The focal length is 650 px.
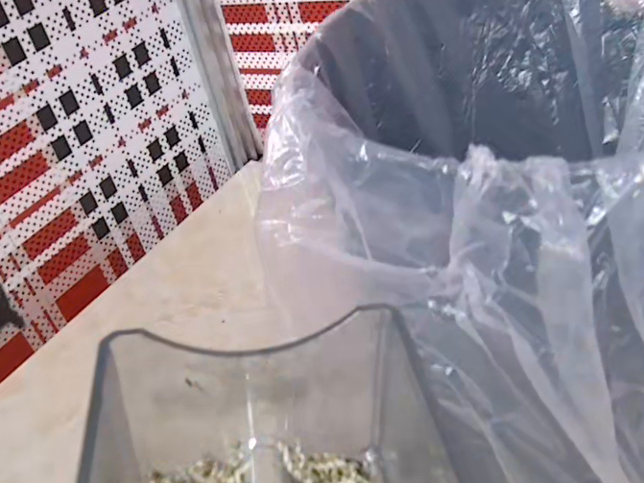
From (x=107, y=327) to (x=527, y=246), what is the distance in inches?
21.62

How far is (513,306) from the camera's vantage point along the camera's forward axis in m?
0.20

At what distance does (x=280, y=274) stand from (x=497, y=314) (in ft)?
0.36

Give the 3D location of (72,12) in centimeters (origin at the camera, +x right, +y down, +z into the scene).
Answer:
(-26.6, -22.4, 68.5)

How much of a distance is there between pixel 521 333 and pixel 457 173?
5.2 centimetres

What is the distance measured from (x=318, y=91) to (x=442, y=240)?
9.7 centimetres

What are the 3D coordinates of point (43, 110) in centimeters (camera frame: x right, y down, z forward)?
(-29.5, -12.7, 67.4)

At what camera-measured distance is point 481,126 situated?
0.39 metres

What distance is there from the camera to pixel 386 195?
0.24m

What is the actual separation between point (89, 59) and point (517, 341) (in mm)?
633

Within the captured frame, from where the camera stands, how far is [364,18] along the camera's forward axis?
13.53 inches

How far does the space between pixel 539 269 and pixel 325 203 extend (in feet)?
0.30

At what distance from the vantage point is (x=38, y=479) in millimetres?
520

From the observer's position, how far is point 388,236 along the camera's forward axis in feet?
0.77

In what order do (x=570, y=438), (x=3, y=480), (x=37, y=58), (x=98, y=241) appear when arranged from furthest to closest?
(x=98, y=241), (x=37, y=58), (x=3, y=480), (x=570, y=438)

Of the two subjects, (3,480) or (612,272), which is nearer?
(612,272)

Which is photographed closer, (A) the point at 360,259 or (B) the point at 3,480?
(A) the point at 360,259

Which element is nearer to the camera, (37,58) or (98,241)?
(37,58)

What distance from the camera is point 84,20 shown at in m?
0.70

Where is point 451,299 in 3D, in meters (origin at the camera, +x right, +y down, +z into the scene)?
(0.042, 0.018, 0.215)

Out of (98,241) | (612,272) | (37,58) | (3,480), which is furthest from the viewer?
(98,241)

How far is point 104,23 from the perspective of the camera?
2.353 feet

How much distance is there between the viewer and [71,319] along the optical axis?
74.6cm
